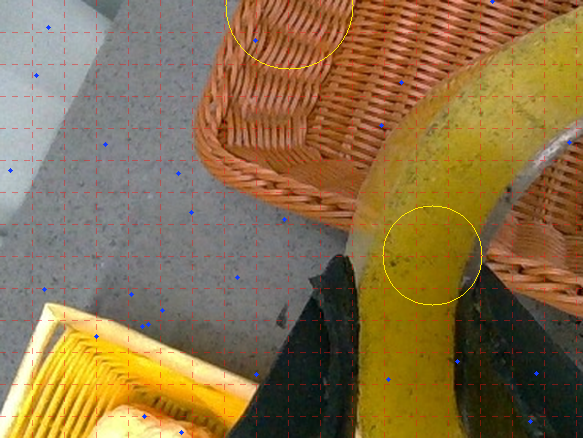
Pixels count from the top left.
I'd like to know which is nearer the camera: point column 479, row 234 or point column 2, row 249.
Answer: Point column 479, row 234.
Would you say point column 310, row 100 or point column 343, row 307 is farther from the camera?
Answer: Point column 310, row 100.
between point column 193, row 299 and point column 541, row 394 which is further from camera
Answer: Point column 193, row 299.
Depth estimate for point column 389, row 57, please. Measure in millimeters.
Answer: 340 mm.
